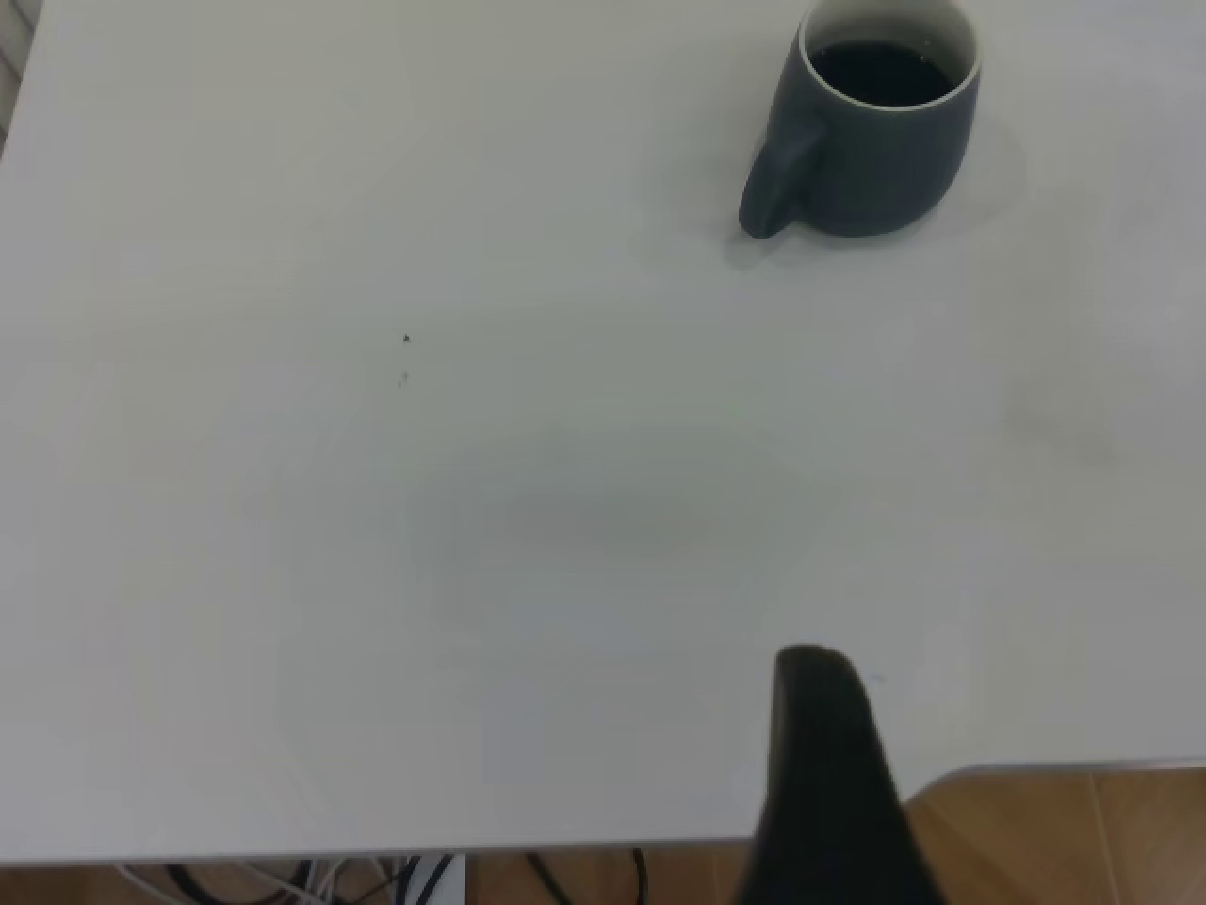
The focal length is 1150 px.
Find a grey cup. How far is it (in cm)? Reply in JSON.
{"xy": [882, 114], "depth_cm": 48.5}
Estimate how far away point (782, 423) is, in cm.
52.2
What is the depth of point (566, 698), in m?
0.469
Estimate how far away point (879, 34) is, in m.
0.547
